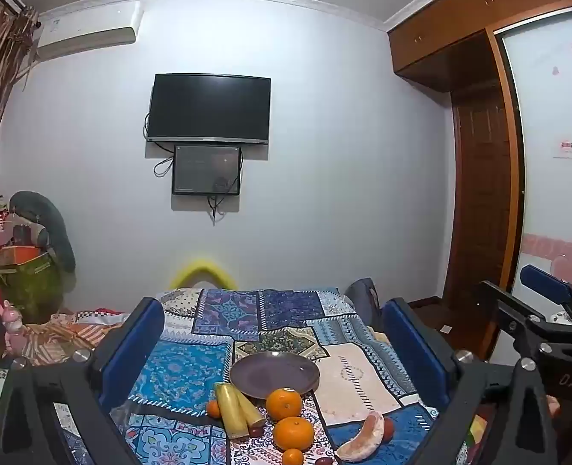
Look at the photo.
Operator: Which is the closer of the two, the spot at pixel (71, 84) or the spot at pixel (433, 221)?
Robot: The spot at pixel (71, 84)
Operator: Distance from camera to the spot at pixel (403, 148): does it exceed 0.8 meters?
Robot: Yes
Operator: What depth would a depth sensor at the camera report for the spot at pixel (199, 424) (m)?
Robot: About 0.4 meters
